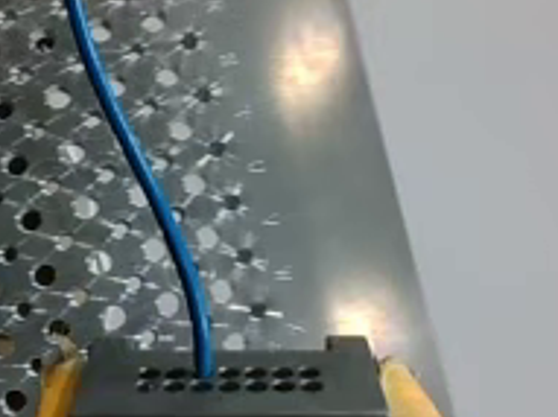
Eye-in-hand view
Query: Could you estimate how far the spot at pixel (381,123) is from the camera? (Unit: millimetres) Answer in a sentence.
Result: The spot at pixel (381,123) appears at a camera distance of 338 millimetres.
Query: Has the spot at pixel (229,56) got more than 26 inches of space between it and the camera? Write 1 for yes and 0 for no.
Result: 0
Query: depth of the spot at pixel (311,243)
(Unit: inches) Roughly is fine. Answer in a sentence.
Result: The spot at pixel (311,243) appears at a camera distance of 13 inches.
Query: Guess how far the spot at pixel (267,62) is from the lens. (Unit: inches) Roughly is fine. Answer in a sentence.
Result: The range from the camera to the spot at pixel (267,62) is 13 inches.
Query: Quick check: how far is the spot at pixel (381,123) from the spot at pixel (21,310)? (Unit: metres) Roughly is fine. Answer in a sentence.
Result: The real-world distance between the spot at pixel (381,123) and the spot at pixel (21,310) is approximately 0.15 metres.
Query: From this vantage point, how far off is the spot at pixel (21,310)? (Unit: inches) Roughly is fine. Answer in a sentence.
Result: The spot at pixel (21,310) is at a depth of 12 inches.
